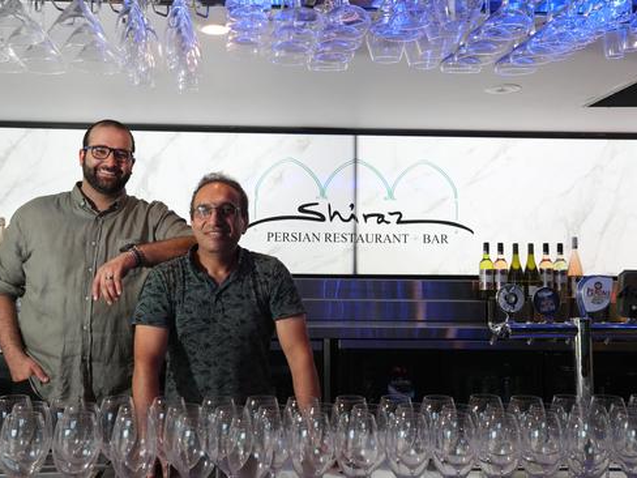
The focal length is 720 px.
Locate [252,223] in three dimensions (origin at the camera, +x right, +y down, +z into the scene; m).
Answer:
(-0.40, -0.09, 4.36)

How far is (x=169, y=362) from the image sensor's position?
205cm

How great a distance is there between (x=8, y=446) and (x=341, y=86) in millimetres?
2542

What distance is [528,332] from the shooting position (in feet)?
7.40

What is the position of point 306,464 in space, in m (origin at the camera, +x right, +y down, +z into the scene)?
(-0.02, 0.39, 1.25)

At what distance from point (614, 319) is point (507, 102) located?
1.30 metres

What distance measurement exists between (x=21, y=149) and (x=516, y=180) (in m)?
3.01

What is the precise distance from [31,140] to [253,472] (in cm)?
352

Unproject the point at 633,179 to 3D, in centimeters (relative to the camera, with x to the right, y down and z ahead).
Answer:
(195, -37, 459)

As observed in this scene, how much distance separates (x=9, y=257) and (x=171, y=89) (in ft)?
4.48

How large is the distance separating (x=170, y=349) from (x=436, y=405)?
92 cm

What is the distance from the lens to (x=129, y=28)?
1.63 m

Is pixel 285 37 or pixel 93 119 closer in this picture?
pixel 285 37

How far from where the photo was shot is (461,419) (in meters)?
1.31

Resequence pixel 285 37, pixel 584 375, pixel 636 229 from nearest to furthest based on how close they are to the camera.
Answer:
pixel 285 37, pixel 584 375, pixel 636 229

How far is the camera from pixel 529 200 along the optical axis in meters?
4.54

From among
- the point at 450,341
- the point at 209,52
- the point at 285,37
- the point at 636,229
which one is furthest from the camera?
the point at 636,229

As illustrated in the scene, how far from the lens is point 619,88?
3.50 m

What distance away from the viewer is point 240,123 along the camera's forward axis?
4.27 metres

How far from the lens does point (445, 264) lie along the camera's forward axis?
14.7 feet

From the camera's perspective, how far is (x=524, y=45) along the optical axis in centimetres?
183

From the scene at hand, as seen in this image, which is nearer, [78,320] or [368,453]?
[368,453]

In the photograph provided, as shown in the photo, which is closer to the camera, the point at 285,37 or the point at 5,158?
the point at 285,37
